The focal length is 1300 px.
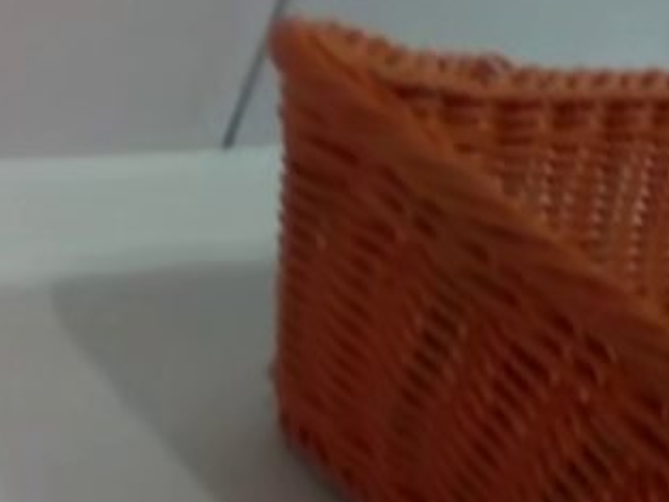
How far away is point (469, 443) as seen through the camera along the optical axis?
10.38 inches

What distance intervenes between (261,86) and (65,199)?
0.097 meters

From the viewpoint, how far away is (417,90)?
0.336 m

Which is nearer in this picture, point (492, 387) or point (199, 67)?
point (492, 387)

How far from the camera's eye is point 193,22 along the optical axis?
426 mm

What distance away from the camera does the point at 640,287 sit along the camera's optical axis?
1.455 ft

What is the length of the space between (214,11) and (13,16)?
0.241 ft

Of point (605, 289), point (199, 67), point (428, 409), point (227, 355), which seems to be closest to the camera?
point (605, 289)

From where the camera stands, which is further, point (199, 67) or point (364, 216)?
point (199, 67)

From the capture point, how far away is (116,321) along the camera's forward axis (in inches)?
13.76

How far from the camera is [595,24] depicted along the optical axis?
0.589m

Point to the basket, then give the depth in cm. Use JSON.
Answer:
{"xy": [616, 477], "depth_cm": 22.9}

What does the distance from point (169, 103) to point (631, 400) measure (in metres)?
0.255

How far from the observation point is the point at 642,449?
8.73 inches

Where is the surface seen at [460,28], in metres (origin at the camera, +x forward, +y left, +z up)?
(0.524, -0.051, 0.090)

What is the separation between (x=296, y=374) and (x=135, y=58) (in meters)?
0.150

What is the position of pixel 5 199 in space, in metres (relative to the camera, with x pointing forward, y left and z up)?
(0.387, 0.096, 0.015)

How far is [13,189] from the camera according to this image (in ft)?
1.291
